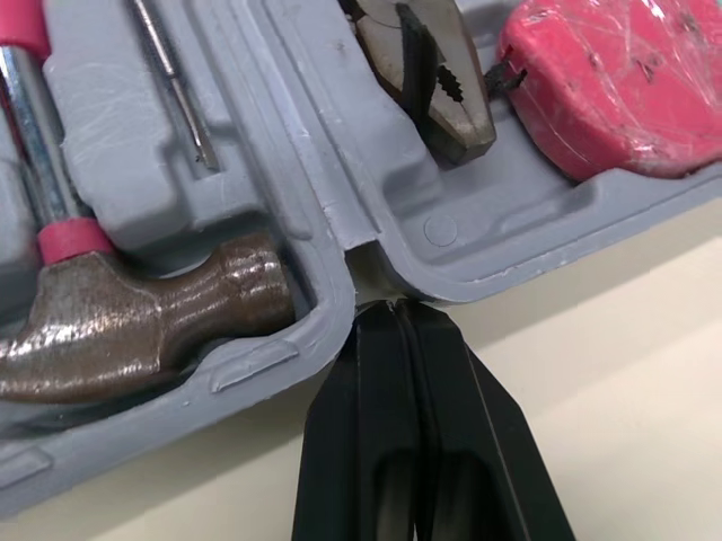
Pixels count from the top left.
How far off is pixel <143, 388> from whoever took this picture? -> 0.078m
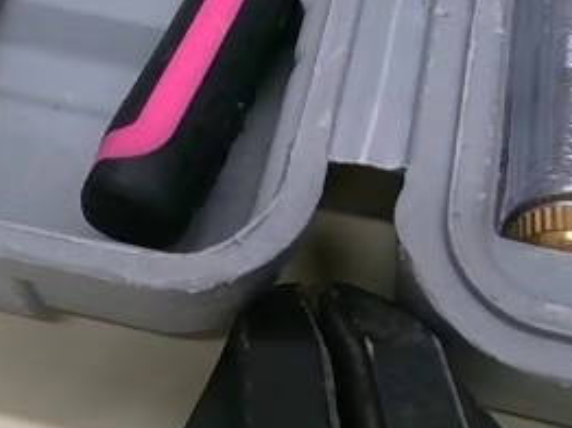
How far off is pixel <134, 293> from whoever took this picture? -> 0.082m
